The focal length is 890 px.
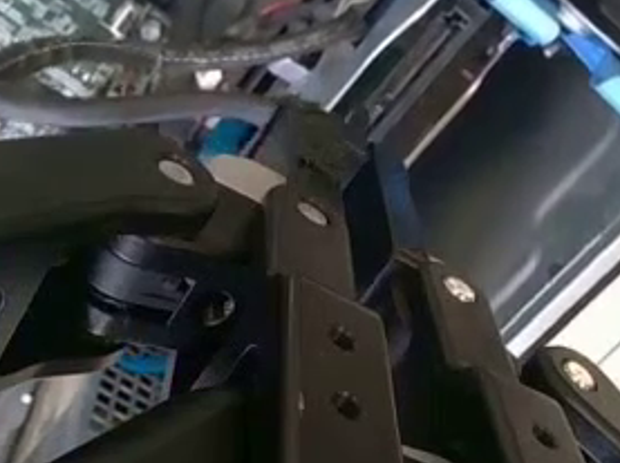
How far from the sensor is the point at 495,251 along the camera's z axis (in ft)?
0.820

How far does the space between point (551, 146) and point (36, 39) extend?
7.22 inches

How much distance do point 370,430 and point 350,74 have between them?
0.136 meters

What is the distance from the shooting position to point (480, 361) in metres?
0.111

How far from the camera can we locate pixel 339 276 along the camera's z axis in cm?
11.0

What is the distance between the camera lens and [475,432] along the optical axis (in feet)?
0.316

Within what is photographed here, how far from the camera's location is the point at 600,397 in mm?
115

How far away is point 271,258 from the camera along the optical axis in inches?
4.07

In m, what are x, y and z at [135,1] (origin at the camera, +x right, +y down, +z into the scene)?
(-0.063, -0.083, 0.316)

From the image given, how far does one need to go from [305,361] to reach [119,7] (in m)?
0.257

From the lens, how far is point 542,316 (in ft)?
0.705

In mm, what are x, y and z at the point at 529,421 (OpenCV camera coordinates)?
(24, 20, 96)

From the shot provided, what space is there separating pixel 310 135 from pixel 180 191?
41 millimetres

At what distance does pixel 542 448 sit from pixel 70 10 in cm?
27.0

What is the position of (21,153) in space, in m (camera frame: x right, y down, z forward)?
(-0.032, -0.009, 0.097)

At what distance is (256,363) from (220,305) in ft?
0.068

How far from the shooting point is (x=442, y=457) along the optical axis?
0.332ft

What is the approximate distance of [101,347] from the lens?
0.107m
